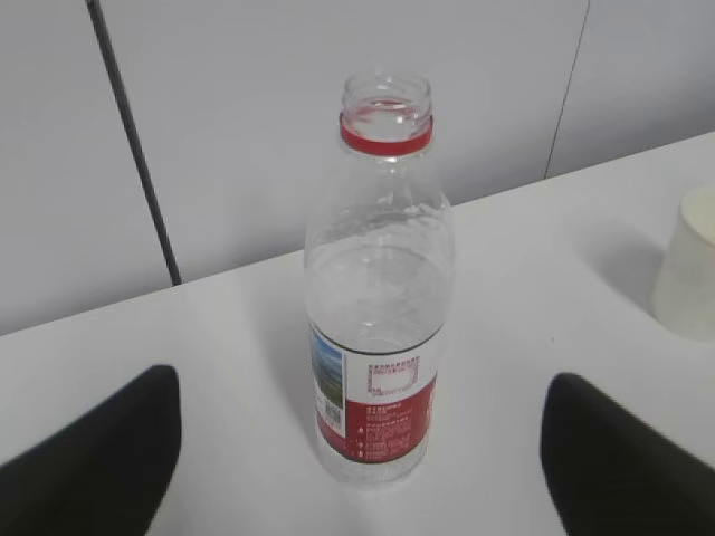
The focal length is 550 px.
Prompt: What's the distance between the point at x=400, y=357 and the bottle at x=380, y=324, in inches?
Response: About 0.8 in.

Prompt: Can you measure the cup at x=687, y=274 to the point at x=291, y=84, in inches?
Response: About 11.6 in.

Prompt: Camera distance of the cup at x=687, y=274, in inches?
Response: About 14.0 in.

